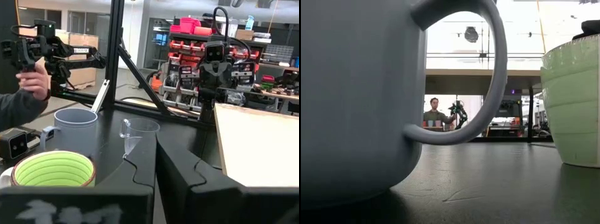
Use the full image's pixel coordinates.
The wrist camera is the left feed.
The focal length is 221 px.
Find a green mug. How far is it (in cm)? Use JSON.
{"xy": [54, 170], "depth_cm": 27.9}
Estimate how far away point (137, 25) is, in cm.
421.2
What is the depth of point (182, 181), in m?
0.064
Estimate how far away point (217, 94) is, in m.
0.675
